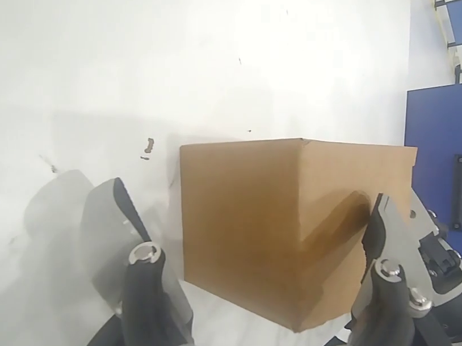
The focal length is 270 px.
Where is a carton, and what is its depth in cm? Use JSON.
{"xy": [268, 223], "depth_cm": 11.1}
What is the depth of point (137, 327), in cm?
7.1
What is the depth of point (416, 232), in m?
0.191
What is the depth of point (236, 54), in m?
0.184
